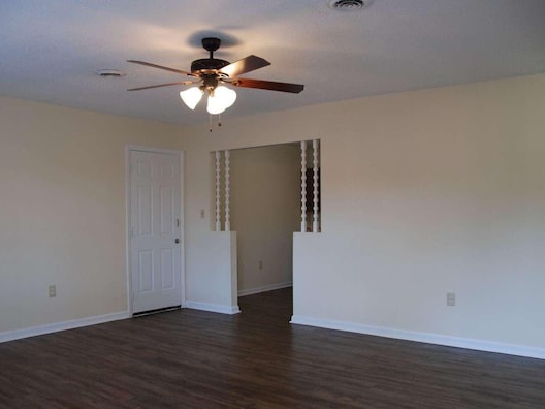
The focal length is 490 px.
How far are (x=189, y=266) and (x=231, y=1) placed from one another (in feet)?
14.3

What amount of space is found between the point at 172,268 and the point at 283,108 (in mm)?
2527

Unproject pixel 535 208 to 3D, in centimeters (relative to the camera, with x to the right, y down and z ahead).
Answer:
(224, 3, 424)

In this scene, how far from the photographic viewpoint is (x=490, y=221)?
14.5 feet

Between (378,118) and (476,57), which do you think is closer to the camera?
(476,57)

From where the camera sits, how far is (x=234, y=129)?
20.0ft

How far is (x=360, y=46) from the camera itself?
3.47m

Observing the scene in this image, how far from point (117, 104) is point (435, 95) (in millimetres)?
3249

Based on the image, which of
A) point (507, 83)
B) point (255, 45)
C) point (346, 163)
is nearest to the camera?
point (255, 45)

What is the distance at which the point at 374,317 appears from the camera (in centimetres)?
501

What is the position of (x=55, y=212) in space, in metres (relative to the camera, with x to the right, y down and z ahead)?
(-2.33, 0.08, 5.20)

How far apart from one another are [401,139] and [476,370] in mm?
2209

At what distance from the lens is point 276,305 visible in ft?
21.4

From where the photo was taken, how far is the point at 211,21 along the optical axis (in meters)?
2.96

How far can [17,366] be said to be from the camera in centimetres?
402

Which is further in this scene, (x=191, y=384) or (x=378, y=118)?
(x=378, y=118)

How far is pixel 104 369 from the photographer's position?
394cm

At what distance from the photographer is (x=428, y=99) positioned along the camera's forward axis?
4732 millimetres

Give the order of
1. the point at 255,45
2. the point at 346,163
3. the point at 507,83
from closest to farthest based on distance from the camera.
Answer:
the point at 255,45, the point at 507,83, the point at 346,163

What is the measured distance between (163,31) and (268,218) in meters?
4.82

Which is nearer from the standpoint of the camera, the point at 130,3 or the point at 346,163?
the point at 130,3

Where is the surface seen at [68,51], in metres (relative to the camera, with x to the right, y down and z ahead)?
(-1.45, -1.09, 3.46)

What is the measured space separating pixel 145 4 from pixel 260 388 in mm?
2624
